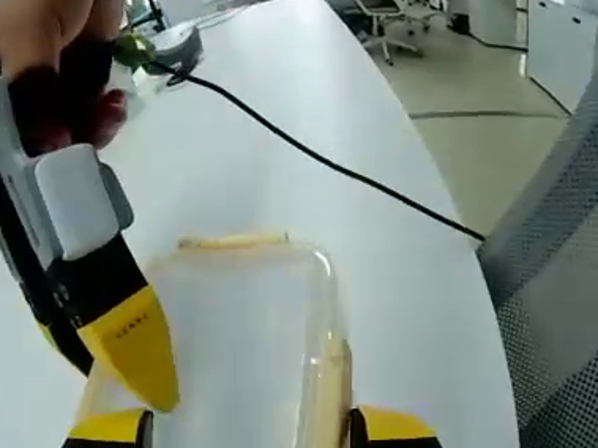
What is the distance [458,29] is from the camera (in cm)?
309.7

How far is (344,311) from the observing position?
0.707ft

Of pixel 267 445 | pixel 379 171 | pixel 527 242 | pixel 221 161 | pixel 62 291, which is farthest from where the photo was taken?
pixel 221 161

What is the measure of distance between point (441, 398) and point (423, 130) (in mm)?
1968

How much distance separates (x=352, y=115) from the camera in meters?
0.393

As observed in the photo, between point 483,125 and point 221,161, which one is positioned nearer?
point 221,161

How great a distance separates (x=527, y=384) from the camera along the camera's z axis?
173 millimetres

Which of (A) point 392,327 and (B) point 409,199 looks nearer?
(A) point 392,327

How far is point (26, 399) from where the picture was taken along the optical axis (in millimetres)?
190

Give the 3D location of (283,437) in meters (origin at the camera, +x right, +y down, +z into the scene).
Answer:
(-0.007, 0.121, 0.162)

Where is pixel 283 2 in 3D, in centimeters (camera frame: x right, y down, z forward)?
(-4.3, -99.2, 125.3)

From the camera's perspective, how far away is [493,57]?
2655mm

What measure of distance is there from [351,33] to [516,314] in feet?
2.261

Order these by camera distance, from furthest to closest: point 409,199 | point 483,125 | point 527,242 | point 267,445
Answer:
point 483,125 > point 409,199 > point 527,242 > point 267,445

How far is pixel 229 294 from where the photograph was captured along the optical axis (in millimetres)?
241

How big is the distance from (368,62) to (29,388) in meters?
0.646

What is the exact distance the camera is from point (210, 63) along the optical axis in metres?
0.684

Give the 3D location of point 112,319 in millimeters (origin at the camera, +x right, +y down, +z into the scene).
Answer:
(-59, 30, 91)

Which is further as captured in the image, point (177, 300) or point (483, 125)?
point (483, 125)

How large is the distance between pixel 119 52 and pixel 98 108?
0.515m

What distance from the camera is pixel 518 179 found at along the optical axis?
58.76 inches

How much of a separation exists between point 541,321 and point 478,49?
373.7 cm

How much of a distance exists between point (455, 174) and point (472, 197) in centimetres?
18.6
